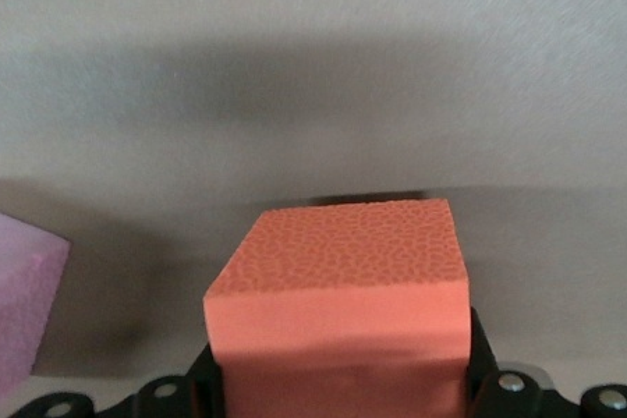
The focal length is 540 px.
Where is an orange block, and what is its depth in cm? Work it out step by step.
Position in the image: (337, 305)
Edges: (211, 341), (468, 330)
Size in the image = √((468 - 211)² + (341 - 330)²) = 257 px
Physical size ≈ 5.8 cm
Distance = focal length × physical size / size in the image = 540 × 5.8 / 257 = 12.2 cm
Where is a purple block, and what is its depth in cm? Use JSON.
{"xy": [0, 264], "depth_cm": 17.1}
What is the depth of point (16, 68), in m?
0.189
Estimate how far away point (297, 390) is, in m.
0.123
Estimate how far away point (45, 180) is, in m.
0.195
